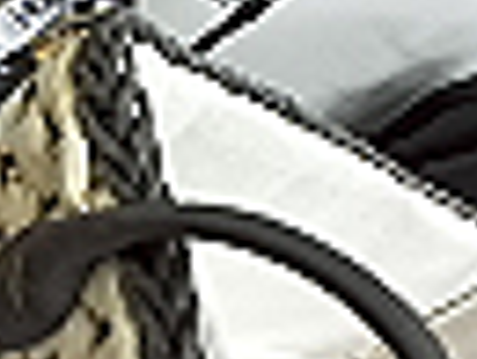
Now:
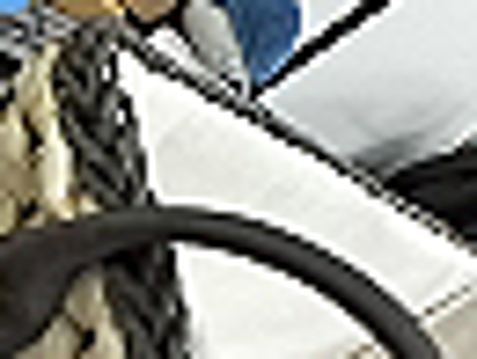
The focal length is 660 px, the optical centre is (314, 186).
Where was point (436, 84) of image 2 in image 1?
[473, 4]
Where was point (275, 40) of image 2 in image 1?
out of view
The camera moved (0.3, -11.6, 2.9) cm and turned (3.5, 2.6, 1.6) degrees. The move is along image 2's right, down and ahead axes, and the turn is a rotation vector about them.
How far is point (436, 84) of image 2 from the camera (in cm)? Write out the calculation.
Same point in image 1: (473, 4)
Lens distortion: small
Without the rotation = (473, 4) rotated by (-3.5, -2.6, -1.6) degrees = (435, 44)
Disparity in y = 44 − 84 = -40 px
Pixels from centre = 44 − 186 = -142 px
Depth = (focal length × move down − pixels from centre × move ahead) / disparity = (660 × (-11.6) − (-142) × 2.9) / (-40) = (-7656 − (-411.8)) / (-40) = -7244.2 / (-40) = 181.1 cm
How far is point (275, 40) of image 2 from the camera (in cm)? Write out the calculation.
Same point in image 1: out of view, so can't triangulate
Depth by eye ≈ 90.2 cm
